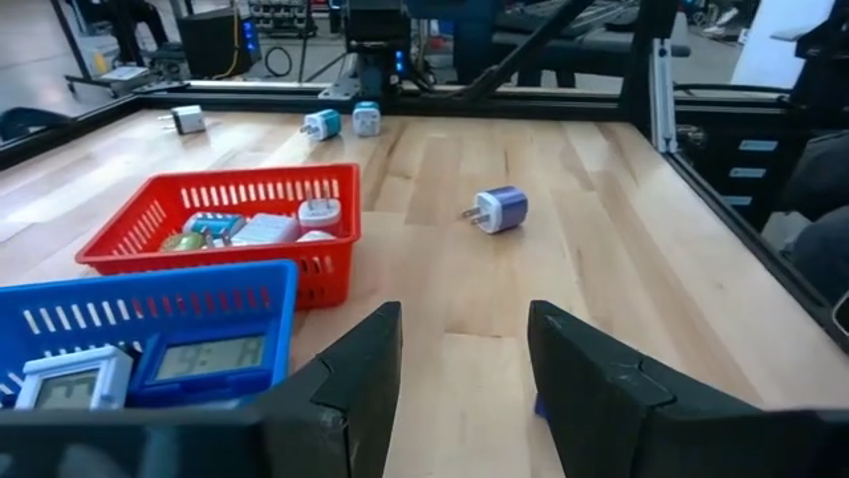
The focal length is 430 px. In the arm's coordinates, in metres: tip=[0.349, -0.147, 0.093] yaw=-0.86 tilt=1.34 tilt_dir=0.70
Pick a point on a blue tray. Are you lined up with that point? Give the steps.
Blue tray: pixel (69, 316)
Where the gripper would land if lowered vertically: below the picture
Error right in the picture ≈ -0.190 m
Error up in the picture ≈ 0.079 m
Picture right, in the arm's axes = (cos(yaw), sin(yaw)) = (cos(-0.86), sin(-0.86)) = (0.652, -0.758)
Picture up, in the arm's axes = (-sin(yaw), cos(yaw)) = (0.758, 0.652)
Move = error right × picture right + error up × picture up = -0.190 × (0.652, -0.758) + 0.079 × (0.758, 0.652) = (-0.064, 0.196) m
New position = tip + move = (0.349, -0.147) + (-0.064, 0.196) = (0.285, 0.049) m
Distance to move = √((-0.064)² + 0.196²) = 0.206 m
Lined up (within 0.02 m)? 0.206 ≥ 0.02, so no
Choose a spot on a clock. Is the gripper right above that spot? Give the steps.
Clock: pixel (74, 380)
Where the gripper would land if lowered vertically: below the picture
Error right in the picture ≈ -0.154 m
Error up in the picture ≈ 0.035 m
Picture right, in the arm's axes = (cos(yaw), sin(yaw)) = (cos(-0.86), sin(-0.86)) = (0.652, -0.758)
Picture up, in the arm's axes = (-sin(yaw), cos(yaw)) = (0.758, 0.652)
Move = error right × picture right + error up × picture up = -0.154 × (0.652, -0.758) + 0.035 × (0.758, 0.652) = (-0.074, 0.140) m
New position = tip + move = (0.349, -0.147) + (-0.074, 0.140) = (0.275, -0.007) m
Distance to move = √((-0.074)² + 0.140²) = 0.158 m
Lined up (within 0.02 m)? 0.158 ≥ 0.02, so no
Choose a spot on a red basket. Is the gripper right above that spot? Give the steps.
Red basket: pixel (248, 191)
Where the gripper would land if lowered vertically: below the picture
Error right in the picture ≈ -0.147 m
Error up in the picture ≈ 0.217 m
Picture right, in the arm's axes = (cos(yaw), sin(yaw)) = (cos(-0.86), sin(-0.86)) = (0.652, -0.758)
Picture up, in the arm's axes = (-sin(yaw), cos(yaw)) = (0.758, 0.652)
Move = error right × picture right + error up × picture up = -0.147 × (0.652, -0.758) + 0.217 × (0.758, 0.652) = (0.069, 0.253) m
New position = tip + move = (0.349, -0.147) + (0.069, 0.253) = (0.418, 0.106) m
Distance to move = √(0.069² + 0.253²) = 0.262 m
Lined up (within 0.02 m)? 0.262 ≥ 0.02, so no
